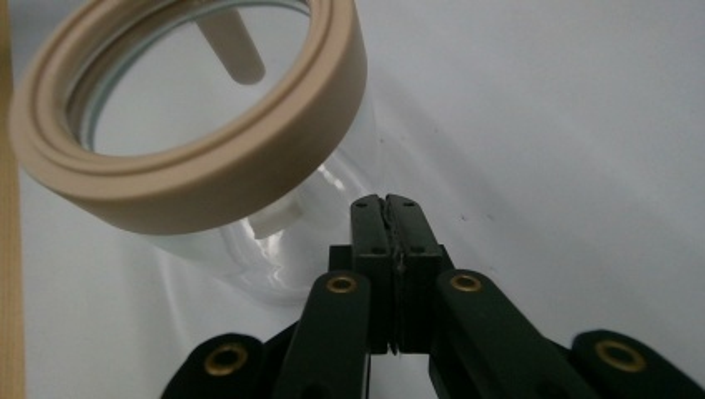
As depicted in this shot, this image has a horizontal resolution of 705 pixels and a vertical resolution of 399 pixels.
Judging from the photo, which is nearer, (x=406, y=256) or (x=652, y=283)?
(x=406, y=256)

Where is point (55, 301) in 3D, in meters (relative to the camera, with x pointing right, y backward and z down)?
(-0.135, -0.164, 0.046)

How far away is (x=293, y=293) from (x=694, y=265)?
0.466ft

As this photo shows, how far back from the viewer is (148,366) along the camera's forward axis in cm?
14.3

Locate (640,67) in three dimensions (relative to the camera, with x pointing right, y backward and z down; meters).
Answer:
(0.131, -0.161, -0.060)

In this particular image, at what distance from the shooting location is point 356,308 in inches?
2.50

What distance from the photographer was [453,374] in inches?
2.56

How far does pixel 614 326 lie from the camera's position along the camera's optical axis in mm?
120

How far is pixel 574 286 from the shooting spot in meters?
0.128

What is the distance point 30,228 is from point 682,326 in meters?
0.284

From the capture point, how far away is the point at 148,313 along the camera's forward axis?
153mm

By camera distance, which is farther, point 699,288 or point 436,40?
point 436,40

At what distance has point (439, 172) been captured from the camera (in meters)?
0.157

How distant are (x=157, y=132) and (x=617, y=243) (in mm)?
227

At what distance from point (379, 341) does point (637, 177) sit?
129 millimetres

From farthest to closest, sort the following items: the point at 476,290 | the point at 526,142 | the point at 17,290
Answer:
the point at 17,290
the point at 526,142
the point at 476,290

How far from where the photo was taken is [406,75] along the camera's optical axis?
18.5cm
